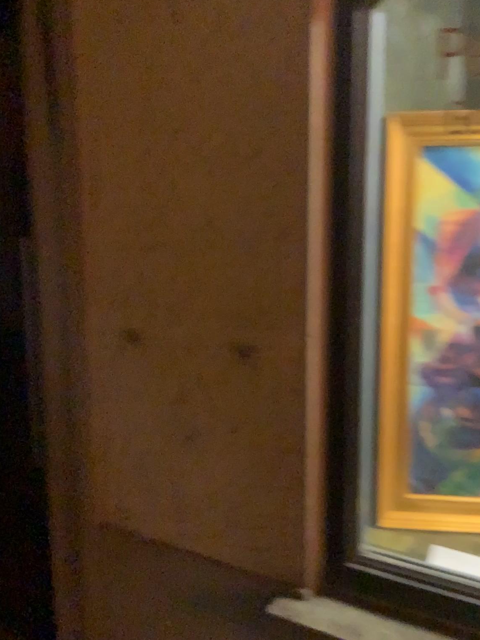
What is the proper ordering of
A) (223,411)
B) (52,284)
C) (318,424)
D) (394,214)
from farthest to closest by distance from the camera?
(52,284)
(394,214)
(223,411)
(318,424)

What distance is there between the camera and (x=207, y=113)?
1.28 metres

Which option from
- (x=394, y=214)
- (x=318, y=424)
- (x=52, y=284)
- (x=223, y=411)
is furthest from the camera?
(x=52, y=284)

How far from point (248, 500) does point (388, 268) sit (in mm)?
575

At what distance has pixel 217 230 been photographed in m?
1.31

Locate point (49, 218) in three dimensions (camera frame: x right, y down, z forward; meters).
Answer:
(-0.43, -0.23, 1.55)

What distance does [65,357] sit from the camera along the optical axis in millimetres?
1586

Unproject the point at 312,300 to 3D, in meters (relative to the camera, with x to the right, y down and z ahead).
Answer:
(0.13, -0.04, 1.23)

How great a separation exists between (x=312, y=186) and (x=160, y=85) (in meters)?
0.38

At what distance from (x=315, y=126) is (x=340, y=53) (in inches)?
5.2

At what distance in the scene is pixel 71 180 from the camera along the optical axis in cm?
147

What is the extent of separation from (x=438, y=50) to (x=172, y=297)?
2.36ft

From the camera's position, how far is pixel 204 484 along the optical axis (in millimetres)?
1439

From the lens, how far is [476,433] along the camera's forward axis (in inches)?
59.9

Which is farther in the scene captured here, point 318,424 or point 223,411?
point 223,411

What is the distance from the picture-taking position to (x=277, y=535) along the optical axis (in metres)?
1.36

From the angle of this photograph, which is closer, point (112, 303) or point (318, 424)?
point (318, 424)

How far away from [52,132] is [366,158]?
689 mm

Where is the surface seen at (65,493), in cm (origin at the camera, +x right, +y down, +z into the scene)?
(-41, 41, 164)

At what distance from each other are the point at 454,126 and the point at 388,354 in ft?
1.65

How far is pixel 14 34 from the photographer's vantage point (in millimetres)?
1762

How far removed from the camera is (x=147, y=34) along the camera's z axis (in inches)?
51.8
